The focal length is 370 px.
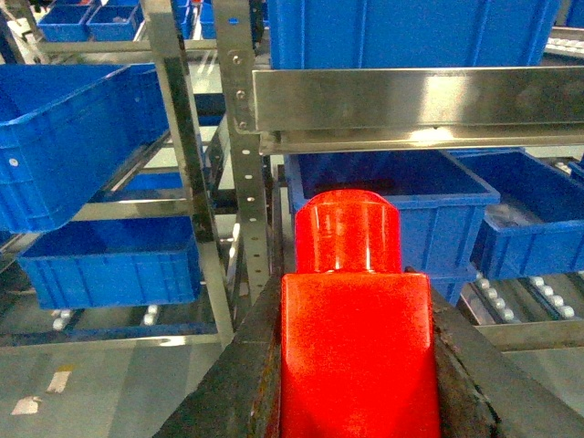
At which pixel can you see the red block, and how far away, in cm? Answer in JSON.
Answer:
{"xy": [355, 319], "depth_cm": 7.5}

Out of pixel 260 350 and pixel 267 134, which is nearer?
pixel 260 350

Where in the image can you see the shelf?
(411, 101)

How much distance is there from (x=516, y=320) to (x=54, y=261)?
1.114 metres

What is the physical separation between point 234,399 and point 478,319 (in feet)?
2.907

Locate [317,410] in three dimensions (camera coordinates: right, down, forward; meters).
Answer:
(0.004, 0.036, 0.072)

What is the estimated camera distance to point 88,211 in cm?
63.6

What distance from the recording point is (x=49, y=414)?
1.022m

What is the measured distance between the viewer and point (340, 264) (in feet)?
0.267

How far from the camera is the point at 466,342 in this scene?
0.238 feet

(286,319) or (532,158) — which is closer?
(286,319)

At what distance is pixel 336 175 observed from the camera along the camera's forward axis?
3.515 ft

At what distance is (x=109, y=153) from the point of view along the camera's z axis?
0.709 meters

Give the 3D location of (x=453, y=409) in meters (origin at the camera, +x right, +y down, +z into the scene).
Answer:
(0.029, 0.033, 0.066)

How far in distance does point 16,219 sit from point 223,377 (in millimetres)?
604

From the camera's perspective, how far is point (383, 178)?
1.083 m

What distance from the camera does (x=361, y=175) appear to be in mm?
1080

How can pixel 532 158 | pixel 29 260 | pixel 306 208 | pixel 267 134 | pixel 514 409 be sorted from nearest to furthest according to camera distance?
pixel 514 409
pixel 306 208
pixel 267 134
pixel 29 260
pixel 532 158

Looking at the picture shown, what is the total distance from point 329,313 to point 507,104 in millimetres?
486
